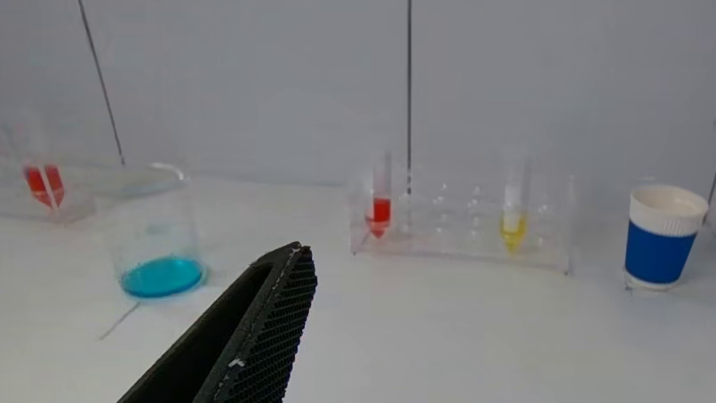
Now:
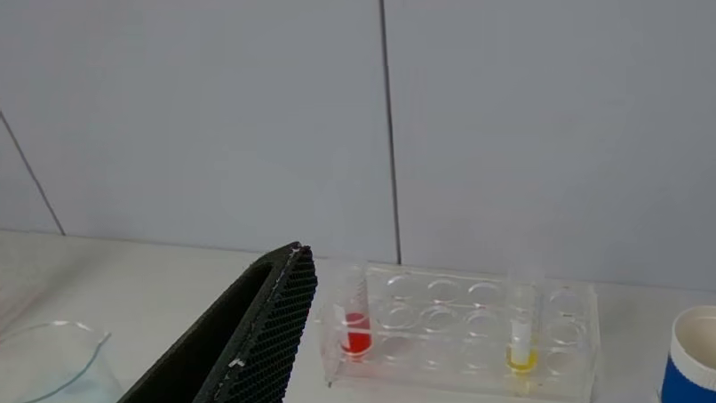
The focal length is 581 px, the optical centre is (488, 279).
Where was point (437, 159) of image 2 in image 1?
[446, 94]
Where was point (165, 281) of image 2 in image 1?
[213, 195]
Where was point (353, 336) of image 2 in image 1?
[377, 206]
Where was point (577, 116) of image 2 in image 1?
[557, 56]
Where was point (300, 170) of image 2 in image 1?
[334, 104]
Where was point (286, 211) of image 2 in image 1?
[318, 143]
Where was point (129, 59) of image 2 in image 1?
[208, 6]
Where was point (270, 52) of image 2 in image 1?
[321, 1]
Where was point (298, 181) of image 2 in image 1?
[331, 114]
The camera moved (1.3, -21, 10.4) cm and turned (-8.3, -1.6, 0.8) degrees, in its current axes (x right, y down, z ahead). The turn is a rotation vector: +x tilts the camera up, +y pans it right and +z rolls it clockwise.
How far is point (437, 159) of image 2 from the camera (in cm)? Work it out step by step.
In image 1: (446, 94)
Lens distortion: small
Corrected for the turn = (446, 94) rotated by (8.3, 1.6, -0.8) degrees = (457, -3)
Parallax in y = -3 − 159 = -162 px
Pixels from centre = -3 − 279 = -282 px
Depth = (focal length × move down − pixels from centre × move ahead) ÷ parallax = (581 × (-21) − (-282) × 10.4) ÷ (-162) = (-12201 − (-2932.8)) ÷ (-162) = -9268.2 ÷ (-162) = 57.2 cm
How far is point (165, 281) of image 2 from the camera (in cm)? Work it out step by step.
In image 1: (213, 195)
Lens distortion: small
Corrected for the turn = (213, 195) rotated by (8.3, 1.6, -0.8) degrees = (223, 112)
Parallax in y = 112 − 281 = -169 px
Pixels from centre = 112 − 279 = -167 px
Depth = (focal length × move down − pixels from centre × move ahead) ÷ parallax = (581 × (-21) − (-167) × 10.4) ÷ (-169) = (-12201 − (-1736.8)) ÷ (-169) = -10464.2 ÷ (-169) = 61.9 cm
